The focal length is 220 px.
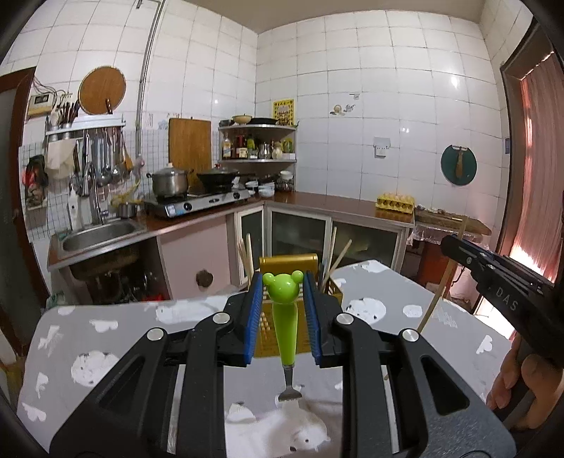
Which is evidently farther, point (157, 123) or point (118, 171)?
point (157, 123)

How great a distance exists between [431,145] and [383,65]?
833mm

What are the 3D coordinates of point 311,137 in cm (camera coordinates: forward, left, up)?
(196.6, -28.7, 83.7)

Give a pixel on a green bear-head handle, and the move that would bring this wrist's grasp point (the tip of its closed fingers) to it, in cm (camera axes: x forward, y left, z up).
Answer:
(284,317), offset (-1.7, -0.2, -1.6)

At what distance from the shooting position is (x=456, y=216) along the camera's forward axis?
1.316m

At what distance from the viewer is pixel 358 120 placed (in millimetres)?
1683

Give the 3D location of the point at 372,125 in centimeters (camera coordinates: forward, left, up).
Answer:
(162.9, -78.5, 85.6)

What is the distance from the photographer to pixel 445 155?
1.342 meters

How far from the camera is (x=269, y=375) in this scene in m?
0.303

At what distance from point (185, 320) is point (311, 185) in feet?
6.089

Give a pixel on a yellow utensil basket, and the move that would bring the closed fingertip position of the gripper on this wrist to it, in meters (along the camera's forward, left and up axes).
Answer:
[287, 262], offset (0.254, -0.011, -0.033)

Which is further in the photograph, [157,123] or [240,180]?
[240,180]

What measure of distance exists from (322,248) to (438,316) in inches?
45.57

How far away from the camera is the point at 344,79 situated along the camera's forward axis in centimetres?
162.6

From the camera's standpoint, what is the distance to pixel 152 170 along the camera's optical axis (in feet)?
4.606

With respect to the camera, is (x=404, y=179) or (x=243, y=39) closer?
(x=404, y=179)

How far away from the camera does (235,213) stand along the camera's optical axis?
4.812 ft

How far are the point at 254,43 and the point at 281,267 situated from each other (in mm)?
2736

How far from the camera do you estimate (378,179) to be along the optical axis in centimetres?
173.0
